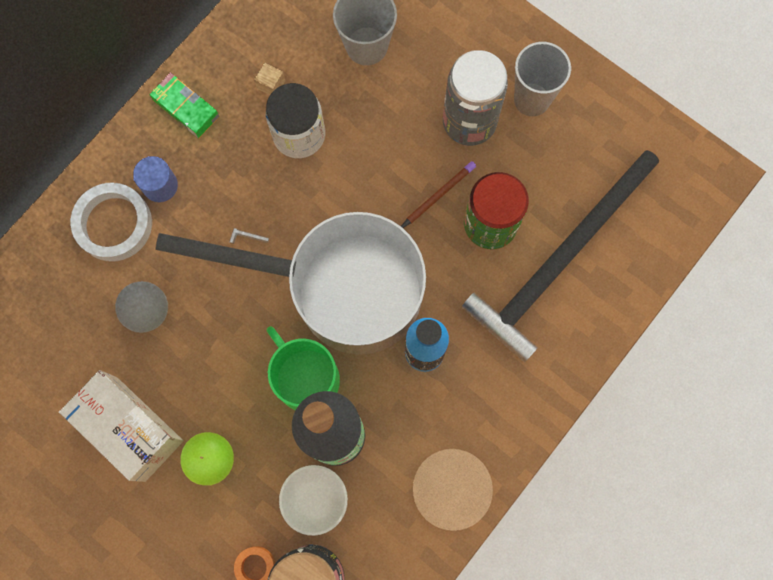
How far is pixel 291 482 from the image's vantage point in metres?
1.195

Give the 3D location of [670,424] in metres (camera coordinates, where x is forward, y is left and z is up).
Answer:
(1.895, -0.571, -0.271)

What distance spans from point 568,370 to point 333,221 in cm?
36.5

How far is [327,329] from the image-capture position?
1.252 metres

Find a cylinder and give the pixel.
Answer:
(155, 179)

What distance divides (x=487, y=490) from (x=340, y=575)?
0.218 m

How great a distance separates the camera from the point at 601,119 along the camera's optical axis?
1317 mm

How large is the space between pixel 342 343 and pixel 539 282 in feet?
0.913

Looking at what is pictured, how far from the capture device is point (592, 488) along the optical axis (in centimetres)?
186.9

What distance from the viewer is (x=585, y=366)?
124.3 cm

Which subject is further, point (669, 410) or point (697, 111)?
point (697, 111)

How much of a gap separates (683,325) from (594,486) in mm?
380

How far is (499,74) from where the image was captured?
117.4 centimetres

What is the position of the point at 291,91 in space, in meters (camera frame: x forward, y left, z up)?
(1.226, 0.123, 0.257)

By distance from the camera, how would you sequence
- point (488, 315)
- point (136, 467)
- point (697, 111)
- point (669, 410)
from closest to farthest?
1. point (136, 467)
2. point (488, 315)
3. point (669, 410)
4. point (697, 111)

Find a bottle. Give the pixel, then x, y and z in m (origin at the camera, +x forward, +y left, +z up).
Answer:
(328, 428), at (0.941, 0.058, -0.138)

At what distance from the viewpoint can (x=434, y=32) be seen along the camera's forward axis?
1347 mm

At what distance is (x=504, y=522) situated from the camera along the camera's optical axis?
73.10 inches
